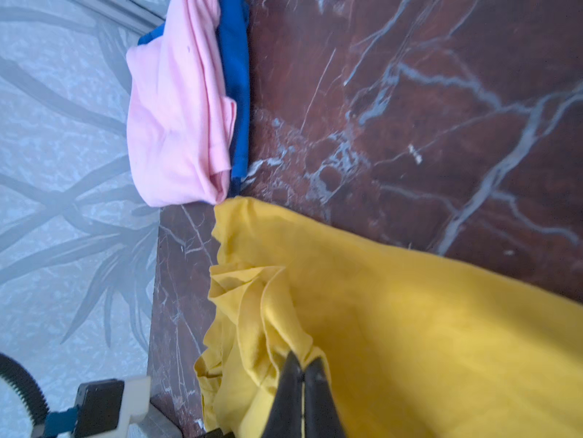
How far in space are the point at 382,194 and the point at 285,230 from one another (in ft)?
0.265

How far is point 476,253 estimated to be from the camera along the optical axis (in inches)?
4.60

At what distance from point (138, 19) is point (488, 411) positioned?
58.1 cm

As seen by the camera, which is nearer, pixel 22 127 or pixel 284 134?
pixel 284 134

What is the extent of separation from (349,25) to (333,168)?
93 millimetres

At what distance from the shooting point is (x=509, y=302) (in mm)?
103

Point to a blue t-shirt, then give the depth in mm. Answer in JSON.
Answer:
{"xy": [237, 76], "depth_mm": 235}

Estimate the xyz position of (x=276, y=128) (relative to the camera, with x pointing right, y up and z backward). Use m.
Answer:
(-0.013, 0.075, -0.222)

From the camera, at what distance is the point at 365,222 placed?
0.159m

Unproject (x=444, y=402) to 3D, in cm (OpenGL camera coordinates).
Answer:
(7.5, -8.4, -11.8)

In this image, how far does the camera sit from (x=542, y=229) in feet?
0.331

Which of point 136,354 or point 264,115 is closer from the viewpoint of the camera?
point 264,115

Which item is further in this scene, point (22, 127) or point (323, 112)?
point (22, 127)

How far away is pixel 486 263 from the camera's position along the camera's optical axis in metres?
0.114

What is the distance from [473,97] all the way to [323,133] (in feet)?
0.305

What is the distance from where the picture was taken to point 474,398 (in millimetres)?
110

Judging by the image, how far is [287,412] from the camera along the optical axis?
0.211 feet

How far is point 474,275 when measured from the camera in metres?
0.112
